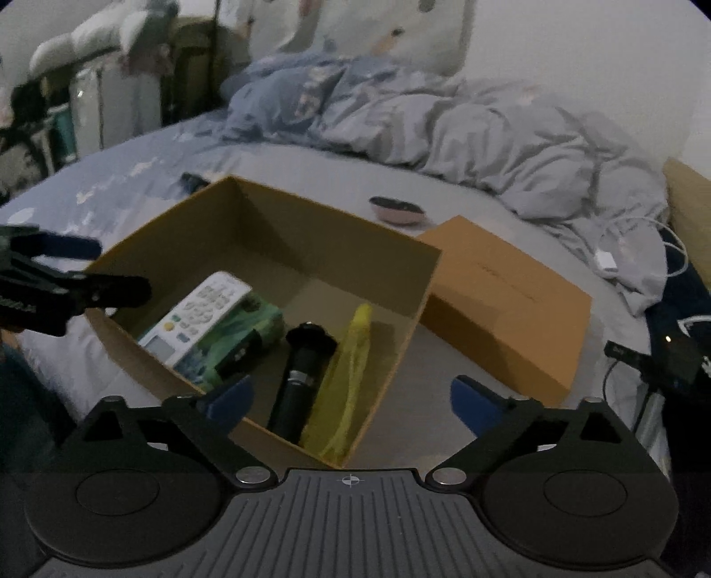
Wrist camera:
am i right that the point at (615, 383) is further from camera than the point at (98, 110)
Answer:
Nope.
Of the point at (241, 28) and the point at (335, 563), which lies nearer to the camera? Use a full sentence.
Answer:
Of the point at (241, 28) and the point at (335, 563), nearest the camera position is the point at (335, 563).
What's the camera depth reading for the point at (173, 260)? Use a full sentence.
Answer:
The distance between the lens and the point at (173, 260) is 371 millimetres.
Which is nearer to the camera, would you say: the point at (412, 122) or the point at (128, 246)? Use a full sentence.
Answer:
For the point at (412, 122) versus the point at (128, 246), closer to the camera is the point at (128, 246).
